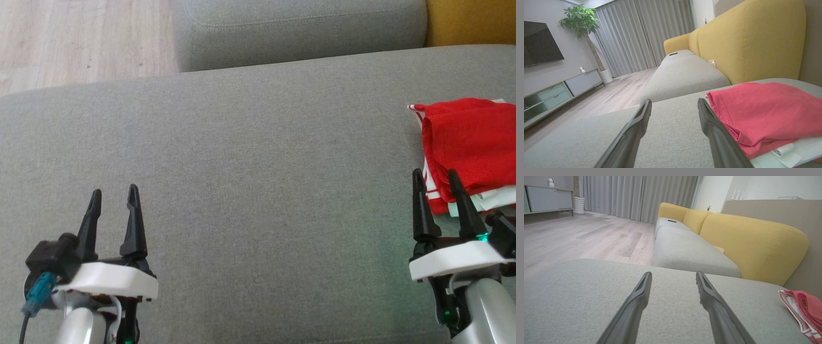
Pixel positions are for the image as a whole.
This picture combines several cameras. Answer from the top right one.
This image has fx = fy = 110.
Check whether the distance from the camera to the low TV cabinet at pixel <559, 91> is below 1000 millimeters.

no

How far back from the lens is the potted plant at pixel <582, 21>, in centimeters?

about 266.2 centimeters

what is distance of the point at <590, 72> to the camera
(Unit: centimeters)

about 259.7 centimeters

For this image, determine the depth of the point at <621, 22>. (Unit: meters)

about 3.385 meters

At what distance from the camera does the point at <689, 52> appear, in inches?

about 78.4 inches

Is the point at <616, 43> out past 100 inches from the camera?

yes

